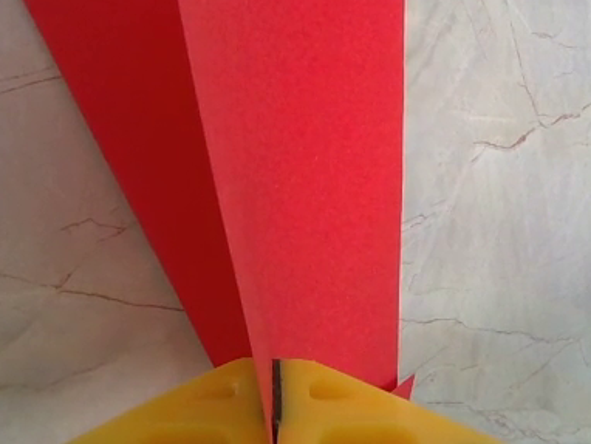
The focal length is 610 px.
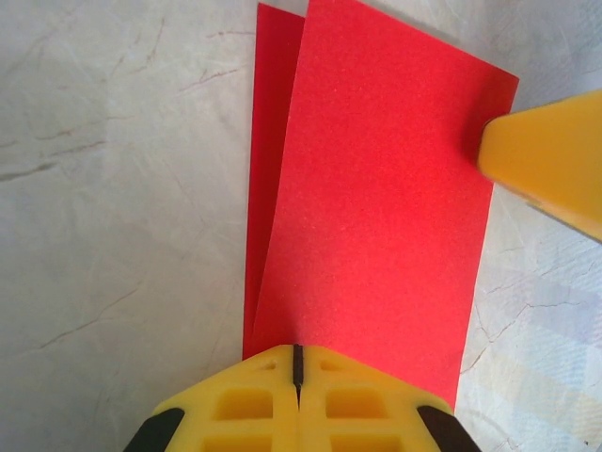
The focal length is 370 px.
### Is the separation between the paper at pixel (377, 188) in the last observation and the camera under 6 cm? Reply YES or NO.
NO

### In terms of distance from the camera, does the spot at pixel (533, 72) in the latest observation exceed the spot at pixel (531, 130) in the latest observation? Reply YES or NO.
YES

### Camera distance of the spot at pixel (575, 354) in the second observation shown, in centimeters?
about 25.9 cm

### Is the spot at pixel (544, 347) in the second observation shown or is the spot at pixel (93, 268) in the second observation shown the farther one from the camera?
the spot at pixel (544, 347) in the second observation shown

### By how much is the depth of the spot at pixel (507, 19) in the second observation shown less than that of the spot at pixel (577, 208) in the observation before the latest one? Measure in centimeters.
9.0 cm

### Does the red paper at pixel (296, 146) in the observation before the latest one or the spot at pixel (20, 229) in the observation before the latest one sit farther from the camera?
the red paper at pixel (296, 146) in the observation before the latest one

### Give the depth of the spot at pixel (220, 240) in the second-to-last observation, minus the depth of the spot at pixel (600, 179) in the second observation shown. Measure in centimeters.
3.4 cm

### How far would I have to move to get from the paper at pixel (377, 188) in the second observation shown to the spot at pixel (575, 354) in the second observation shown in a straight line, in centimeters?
about 25.9 cm

